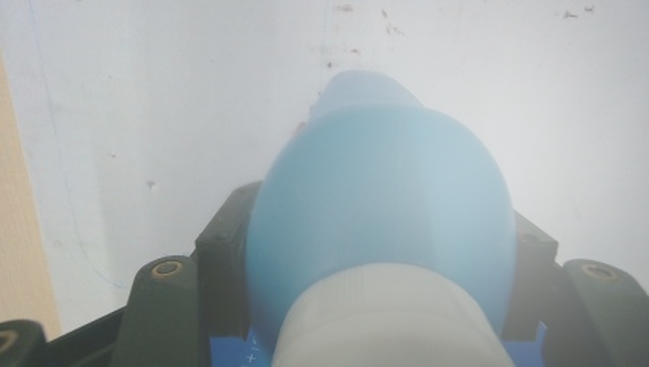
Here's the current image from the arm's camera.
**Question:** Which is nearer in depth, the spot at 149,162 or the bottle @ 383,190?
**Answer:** the bottle @ 383,190

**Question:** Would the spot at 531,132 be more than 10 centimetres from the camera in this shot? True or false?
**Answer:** true

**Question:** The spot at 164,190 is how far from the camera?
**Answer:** 23.1 centimetres

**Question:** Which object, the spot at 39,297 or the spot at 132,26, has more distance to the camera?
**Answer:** the spot at 39,297

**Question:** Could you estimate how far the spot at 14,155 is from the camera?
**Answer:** 22.1 centimetres

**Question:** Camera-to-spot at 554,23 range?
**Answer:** 19.7 centimetres

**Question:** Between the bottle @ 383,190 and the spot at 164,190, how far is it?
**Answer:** 20.6 centimetres

